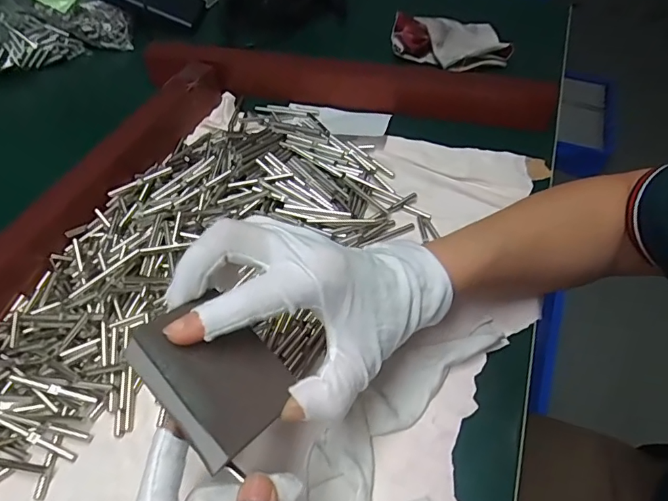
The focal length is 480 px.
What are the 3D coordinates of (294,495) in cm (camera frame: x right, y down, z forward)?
(-1.7, 10.7, 21.0)

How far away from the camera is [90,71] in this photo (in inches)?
22.04

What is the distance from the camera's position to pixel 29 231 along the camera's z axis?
0.346 metres

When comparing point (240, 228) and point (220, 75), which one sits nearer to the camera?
point (240, 228)

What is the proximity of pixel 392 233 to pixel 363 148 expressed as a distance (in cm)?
9.5

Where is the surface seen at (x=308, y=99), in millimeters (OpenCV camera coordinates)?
(-26, -152, 485)

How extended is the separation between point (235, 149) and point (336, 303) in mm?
239

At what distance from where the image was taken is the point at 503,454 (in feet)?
0.912

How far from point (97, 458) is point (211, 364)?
129mm

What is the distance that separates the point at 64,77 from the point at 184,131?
0.204 metres

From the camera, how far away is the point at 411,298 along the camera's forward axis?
9.95 inches

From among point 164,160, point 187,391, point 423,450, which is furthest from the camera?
point 164,160

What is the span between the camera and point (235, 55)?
469 mm

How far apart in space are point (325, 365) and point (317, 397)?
0.017 m

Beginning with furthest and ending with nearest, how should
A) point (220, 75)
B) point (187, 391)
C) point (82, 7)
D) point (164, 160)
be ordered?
point (82, 7), point (220, 75), point (164, 160), point (187, 391)

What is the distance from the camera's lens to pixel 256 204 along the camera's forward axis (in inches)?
15.14

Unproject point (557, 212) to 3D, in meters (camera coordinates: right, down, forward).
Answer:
(0.144, -0.025, 0.309)

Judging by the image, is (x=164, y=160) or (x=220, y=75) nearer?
(x=164, y=160)

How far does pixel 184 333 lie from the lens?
0.208 m

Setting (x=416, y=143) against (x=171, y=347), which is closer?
(x=171, y=347)

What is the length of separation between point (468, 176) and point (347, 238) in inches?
4.83

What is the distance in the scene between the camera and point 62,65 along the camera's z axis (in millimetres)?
542

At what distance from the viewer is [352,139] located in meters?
0.433
